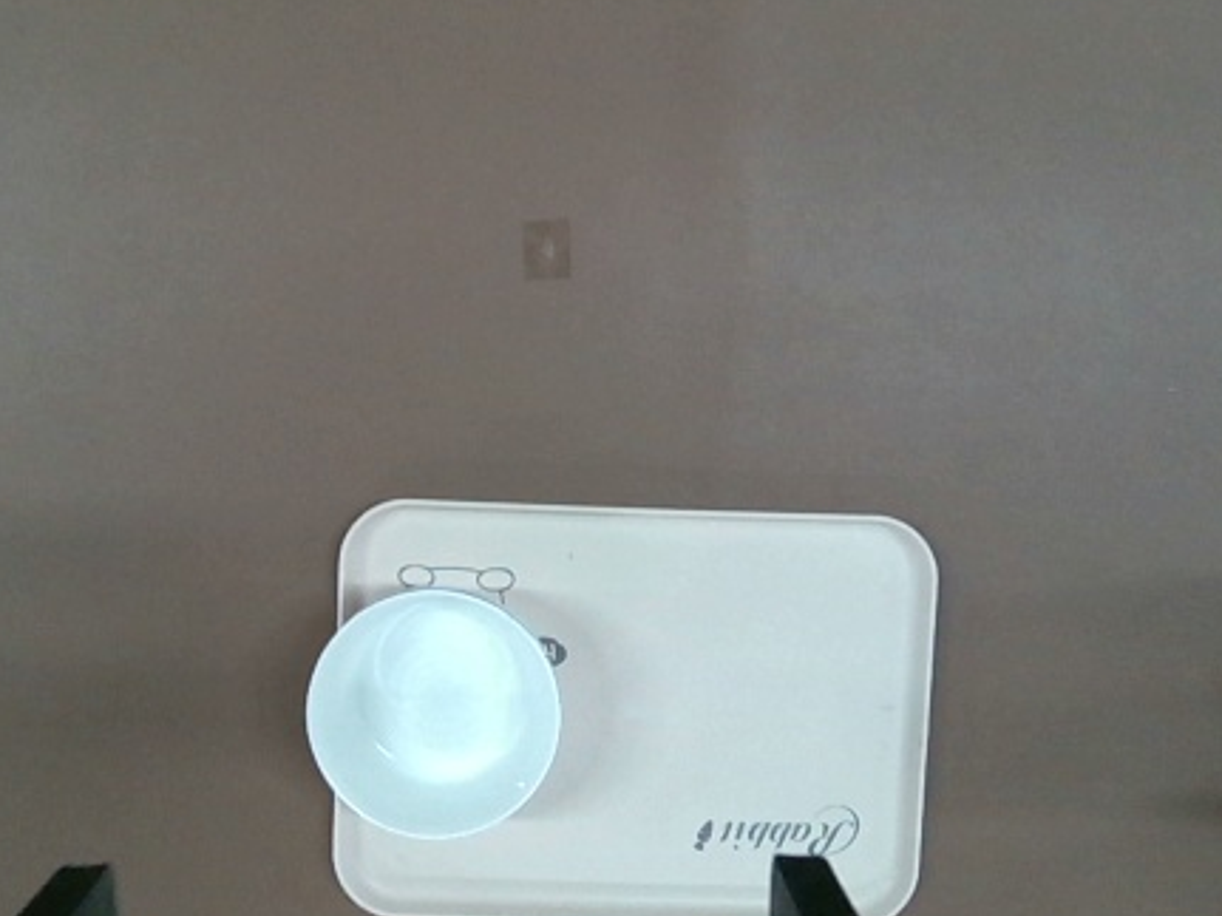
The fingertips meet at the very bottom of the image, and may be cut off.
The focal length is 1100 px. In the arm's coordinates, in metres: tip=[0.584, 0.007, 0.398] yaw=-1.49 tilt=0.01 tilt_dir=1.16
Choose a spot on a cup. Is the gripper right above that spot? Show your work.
Cup: pixel (432, 687)
Spot straight below the gripper: (506, 522)
Error right in the picture ≈ -0.038 m
Error up in the picture ≈ -0.081 m
Picture right, in the arm's axes = (cos(yaw), sin(yaw)) = (cos(-1.49), sin(-1.49)) = (0.081, -0.997)
Picture up, in the arm's axes = (-sin(yaw), cos(yaw)) = (0.997, 0.081)
Move = error right * picture right + error up * picture up = -0.038 * (0.081, -0.997) + (-0.081) * (0.997, 0.081) = (-0.084, 0.031) m
Goal = tip + move = (0.584, 0.007) + (-0.084, 0.031) = (0.500, 0.038) m
Distance to move = sqrt((-0.084)^2 + 0.031^2) = 0.090 m
Lined up (within 0.02 m)? 0.090 >= 0.02, so no
